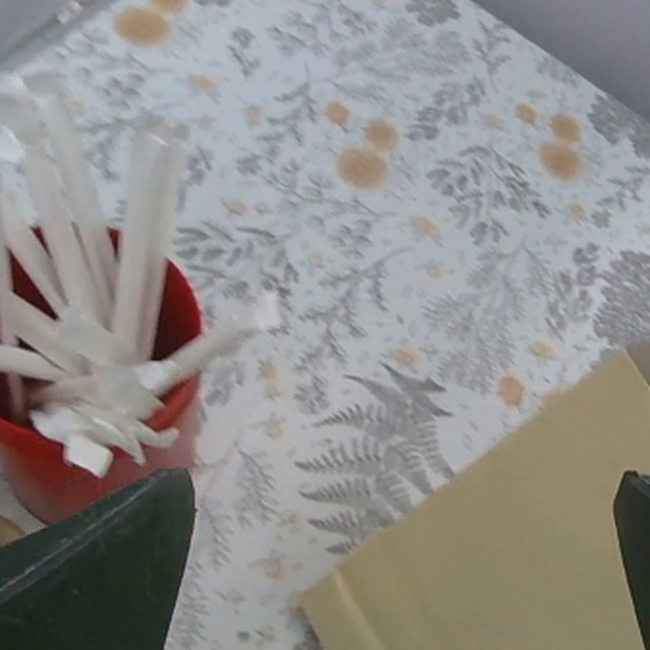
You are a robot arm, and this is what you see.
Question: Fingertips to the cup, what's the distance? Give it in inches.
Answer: 10.6

